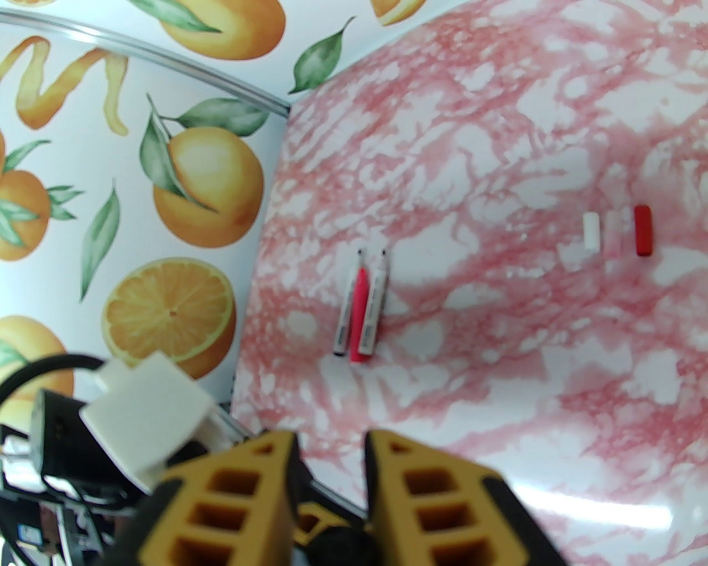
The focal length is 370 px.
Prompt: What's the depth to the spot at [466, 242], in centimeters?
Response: 35.5 cm.

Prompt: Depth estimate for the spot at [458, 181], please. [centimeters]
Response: 37.8 cm.

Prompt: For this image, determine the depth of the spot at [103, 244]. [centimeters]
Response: 62.9 cm.

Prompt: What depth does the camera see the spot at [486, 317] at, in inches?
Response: 12.5 in.

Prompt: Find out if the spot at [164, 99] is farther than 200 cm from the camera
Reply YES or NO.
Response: NO.

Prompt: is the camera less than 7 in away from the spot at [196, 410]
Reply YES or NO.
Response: YES.

